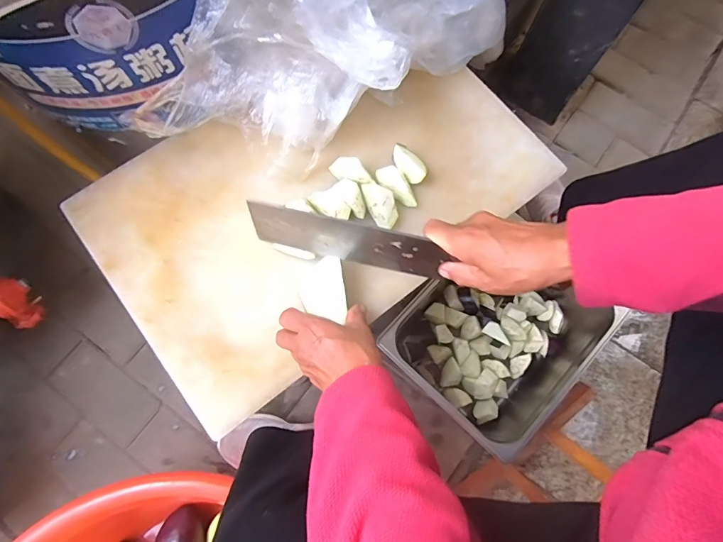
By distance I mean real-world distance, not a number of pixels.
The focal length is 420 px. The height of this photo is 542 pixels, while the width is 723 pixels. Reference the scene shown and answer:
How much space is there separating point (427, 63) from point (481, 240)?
33.8 cm

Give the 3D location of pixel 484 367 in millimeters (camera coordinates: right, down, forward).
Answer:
(224, 177, 765)

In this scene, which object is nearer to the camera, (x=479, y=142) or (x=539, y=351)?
(x=479, y=142)

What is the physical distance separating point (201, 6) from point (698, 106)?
1064mm

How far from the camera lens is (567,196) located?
735 millimetres

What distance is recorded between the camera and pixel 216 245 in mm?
529

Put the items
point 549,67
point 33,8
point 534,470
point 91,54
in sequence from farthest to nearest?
1. point 549,67
2. point 534,470
3. point 91,54
4. point 33,8

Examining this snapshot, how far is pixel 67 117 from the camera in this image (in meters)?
0.55

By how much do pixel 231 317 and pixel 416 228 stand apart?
0.833 ft

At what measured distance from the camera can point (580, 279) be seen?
1.047 feet

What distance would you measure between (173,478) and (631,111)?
1.13 m

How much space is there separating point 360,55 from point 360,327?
0.28 metres

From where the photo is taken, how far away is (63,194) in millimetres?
870

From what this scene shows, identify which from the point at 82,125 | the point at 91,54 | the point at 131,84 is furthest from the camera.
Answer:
the point at 82,125

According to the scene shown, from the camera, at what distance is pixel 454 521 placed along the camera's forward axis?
290mm

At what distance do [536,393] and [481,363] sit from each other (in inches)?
4.30

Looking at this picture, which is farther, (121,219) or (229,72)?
(121,219)

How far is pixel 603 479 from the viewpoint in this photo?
2.076 ft

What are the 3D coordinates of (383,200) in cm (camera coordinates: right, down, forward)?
(2.7, -8.7, 51.6)

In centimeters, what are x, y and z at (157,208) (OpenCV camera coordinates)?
(-25.9, -7.9, 53.2)

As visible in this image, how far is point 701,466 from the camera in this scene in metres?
0.22

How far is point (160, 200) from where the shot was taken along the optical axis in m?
0.54
